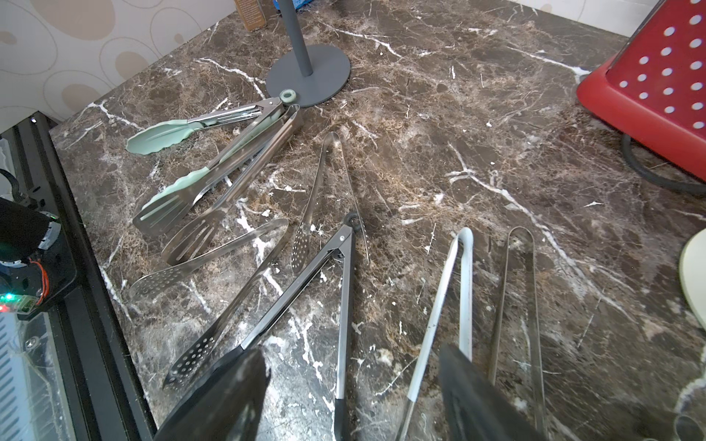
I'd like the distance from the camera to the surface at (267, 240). Roughly 28.7 cm from the viewpoint.
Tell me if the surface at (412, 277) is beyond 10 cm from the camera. yes
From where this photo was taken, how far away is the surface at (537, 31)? The camera is 37.2 cm from the surface at (537, 31).
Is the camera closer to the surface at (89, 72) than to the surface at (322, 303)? no
